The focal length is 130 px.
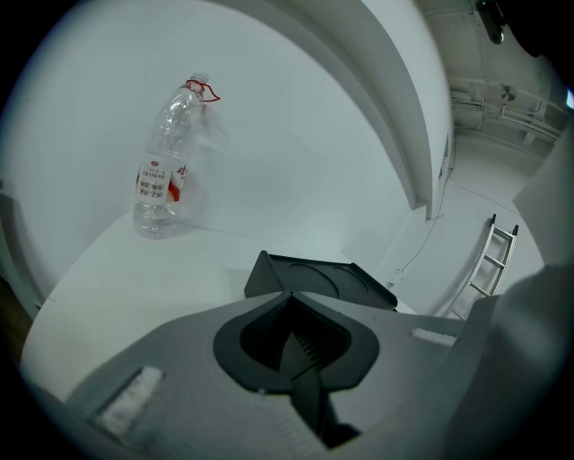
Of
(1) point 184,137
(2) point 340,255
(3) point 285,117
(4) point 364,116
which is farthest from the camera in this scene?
(2) point 340,255

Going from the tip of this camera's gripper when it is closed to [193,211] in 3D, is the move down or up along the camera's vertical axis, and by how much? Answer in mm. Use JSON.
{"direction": "up", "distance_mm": 91}

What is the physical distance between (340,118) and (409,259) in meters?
1.98

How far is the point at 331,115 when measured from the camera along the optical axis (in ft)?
1.06

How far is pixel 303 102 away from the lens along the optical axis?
0.27 meters

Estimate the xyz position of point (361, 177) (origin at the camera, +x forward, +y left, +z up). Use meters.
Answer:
(0.498, -0.303, 0.208)

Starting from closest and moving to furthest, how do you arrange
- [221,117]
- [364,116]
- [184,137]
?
1. [184,137]
2. [221,117]
3. [364,116]

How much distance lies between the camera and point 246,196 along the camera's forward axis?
0.32 metres

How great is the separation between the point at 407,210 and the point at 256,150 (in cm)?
137.1

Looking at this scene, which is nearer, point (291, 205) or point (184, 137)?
point (184, 137)

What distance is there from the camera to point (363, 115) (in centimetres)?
36.9

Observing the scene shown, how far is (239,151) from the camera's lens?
27.0 centimetres

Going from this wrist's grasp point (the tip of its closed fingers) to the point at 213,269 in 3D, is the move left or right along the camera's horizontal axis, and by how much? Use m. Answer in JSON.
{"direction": "left", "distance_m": 0.136}

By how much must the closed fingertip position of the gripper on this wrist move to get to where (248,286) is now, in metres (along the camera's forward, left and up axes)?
(0.077, 0.066, -0.033)

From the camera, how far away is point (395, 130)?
0.48 meters

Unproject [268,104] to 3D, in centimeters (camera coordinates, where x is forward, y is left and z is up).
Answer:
(24.6, 4.5, 28.3)

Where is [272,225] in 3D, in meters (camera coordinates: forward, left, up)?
(0.398, 0.047, 0.008)

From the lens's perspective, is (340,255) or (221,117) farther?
(340,255)

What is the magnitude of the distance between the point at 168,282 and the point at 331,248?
58.8 cm

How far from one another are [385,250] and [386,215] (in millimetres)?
485

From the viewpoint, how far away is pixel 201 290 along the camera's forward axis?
161 millimetres

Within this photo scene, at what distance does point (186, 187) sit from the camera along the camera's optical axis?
24.7 cm

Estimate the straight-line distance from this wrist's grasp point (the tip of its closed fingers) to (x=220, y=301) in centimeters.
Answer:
12.4

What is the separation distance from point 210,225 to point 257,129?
25.5cm

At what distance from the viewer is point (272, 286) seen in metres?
0.15

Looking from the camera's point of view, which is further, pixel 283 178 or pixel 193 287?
pixel 283 178

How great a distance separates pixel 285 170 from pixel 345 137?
0.813ft
